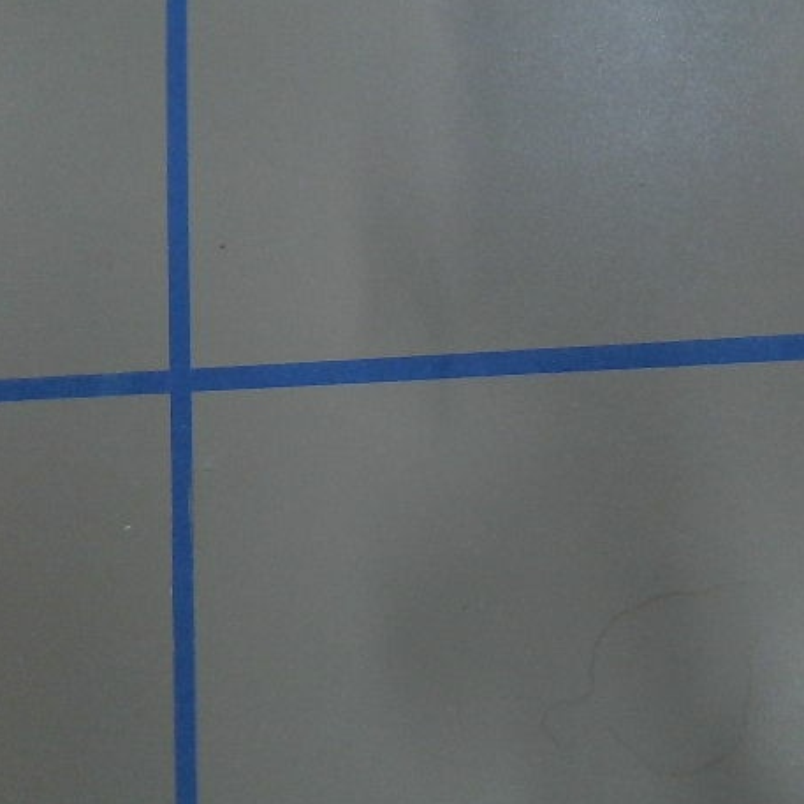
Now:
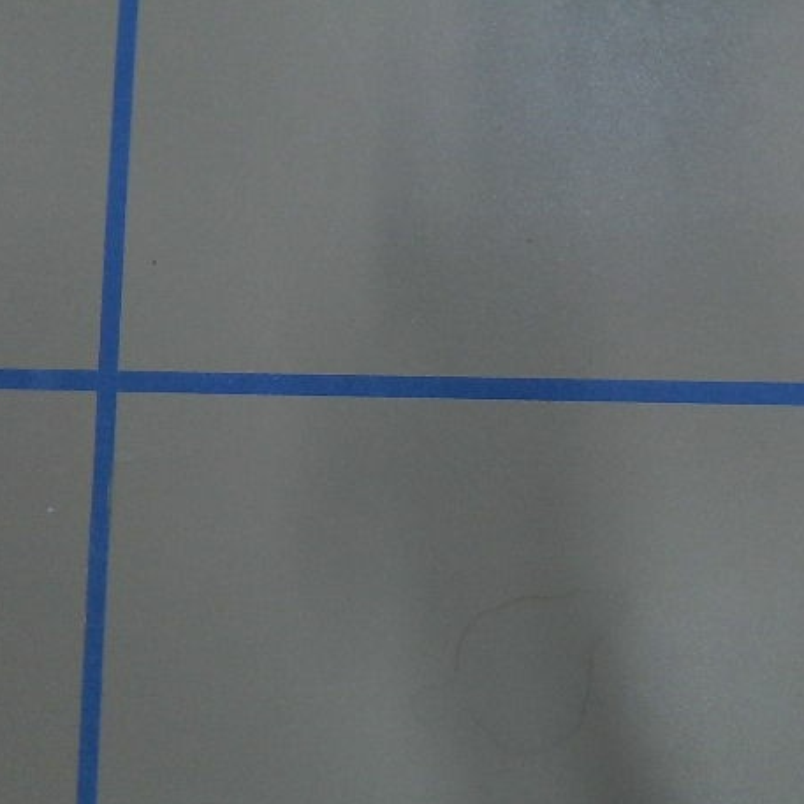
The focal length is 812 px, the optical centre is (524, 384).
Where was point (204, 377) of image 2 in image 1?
[284, 369]
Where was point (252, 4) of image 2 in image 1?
out of view
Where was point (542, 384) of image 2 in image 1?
[664, 349]
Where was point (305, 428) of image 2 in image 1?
[398, 418]
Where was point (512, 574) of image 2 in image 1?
[645, 569]
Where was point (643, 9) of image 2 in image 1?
out of view
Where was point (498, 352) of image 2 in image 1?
[611, 316]
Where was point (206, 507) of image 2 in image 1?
[295, 513]
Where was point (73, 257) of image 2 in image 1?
[135, 250]
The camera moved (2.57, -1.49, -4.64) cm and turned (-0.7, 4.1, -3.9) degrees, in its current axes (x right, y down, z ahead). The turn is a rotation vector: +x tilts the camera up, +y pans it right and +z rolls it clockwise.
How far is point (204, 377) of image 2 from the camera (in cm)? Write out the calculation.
Match in image 1: (284, 369)
Lens distortion: small
Corrected for the turn = (284, 369) rotated by (0.7, -4.1, 3.9) degrees = (221, 340)
Shift in y = 340 - 377 = -37 px
Pixels from centre = 340 - 384 = -44 px
Depth = (focal length * move down - pixels from centre * move ahead) / shift = (812 * (-1.49) - (-44) * (-4.64)) / (-37) = (-1209.88 - 204.16) / (-37) = -1414.04 / (-37) = 38.2 cm
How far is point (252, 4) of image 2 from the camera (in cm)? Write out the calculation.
Match in image 1: out of view, so can't triangulate
Estimated depth ~ 39.4 cm
